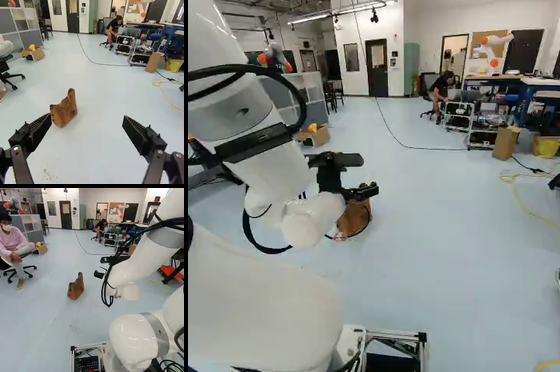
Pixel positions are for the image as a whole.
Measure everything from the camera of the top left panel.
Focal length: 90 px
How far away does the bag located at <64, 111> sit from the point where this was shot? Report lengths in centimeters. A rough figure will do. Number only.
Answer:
96
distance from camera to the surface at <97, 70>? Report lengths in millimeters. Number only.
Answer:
2181
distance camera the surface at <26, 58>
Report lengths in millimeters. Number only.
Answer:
2415
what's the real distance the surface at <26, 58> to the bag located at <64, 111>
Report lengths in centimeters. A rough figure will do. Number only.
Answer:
236
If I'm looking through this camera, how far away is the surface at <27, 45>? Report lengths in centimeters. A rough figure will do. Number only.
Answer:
260
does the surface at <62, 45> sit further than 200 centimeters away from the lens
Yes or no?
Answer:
Yes
